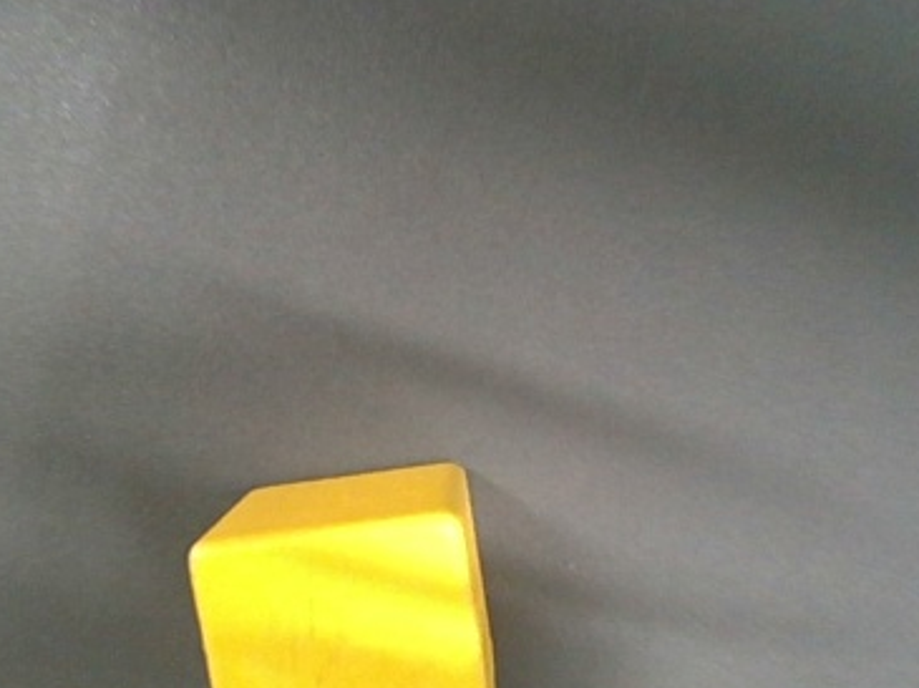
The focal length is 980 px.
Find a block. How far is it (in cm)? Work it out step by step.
Position in the image: (338, 585)
Edges: (206, 654), (483, 617)
Size in the image = √((483 − 206)² + (654 − 617)²) = 279 px
Real size ≈ 4.8 cm
Depth = focal length × real size / size in the image = 980 × 4.8 / 279 = 16.9 cm
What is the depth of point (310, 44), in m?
0.212
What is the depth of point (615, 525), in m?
0.221
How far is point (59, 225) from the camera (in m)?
0.218
